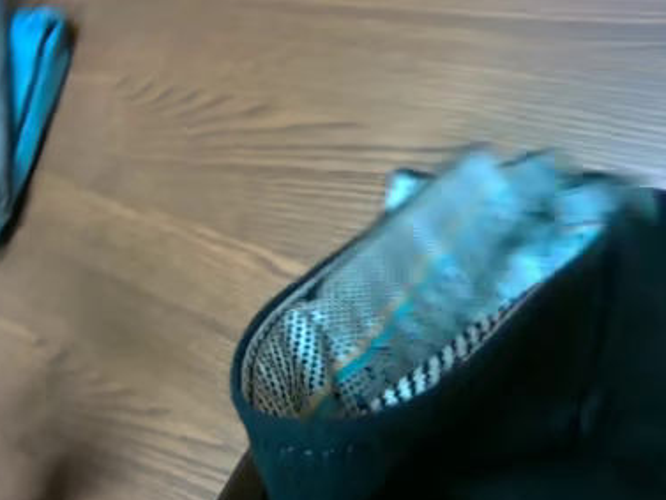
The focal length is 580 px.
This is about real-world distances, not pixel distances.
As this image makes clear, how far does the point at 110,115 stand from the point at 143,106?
0.150 feet

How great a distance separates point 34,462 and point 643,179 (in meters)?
0.598

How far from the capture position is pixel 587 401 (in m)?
0.352

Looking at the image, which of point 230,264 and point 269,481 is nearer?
point 269,481

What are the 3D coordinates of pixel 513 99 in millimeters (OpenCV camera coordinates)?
(126, -106, 414)

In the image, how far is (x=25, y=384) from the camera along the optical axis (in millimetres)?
582

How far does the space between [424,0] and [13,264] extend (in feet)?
1.643

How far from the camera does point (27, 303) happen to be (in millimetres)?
595

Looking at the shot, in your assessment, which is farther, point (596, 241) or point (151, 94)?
point (151, 94)

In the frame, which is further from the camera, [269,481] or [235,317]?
[235,317]

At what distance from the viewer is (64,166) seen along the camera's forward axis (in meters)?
0.594

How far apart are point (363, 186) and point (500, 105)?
0.378ft

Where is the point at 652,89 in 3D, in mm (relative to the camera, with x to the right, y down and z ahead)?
(203, -102, 379)

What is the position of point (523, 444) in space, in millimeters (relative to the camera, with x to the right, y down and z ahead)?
(114, 116, 348)

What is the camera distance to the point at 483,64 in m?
0.425

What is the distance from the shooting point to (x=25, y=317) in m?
0.594

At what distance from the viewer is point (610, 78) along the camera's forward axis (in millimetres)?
390

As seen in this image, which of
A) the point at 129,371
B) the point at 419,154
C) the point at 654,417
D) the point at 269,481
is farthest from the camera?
the point at 129,371

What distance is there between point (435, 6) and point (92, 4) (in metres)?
0.382

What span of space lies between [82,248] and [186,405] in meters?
0.203

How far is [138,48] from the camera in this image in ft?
1.866

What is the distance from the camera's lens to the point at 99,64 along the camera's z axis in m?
0.590

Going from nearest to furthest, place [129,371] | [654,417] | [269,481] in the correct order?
[269,481]
[654,417]
[129,371]
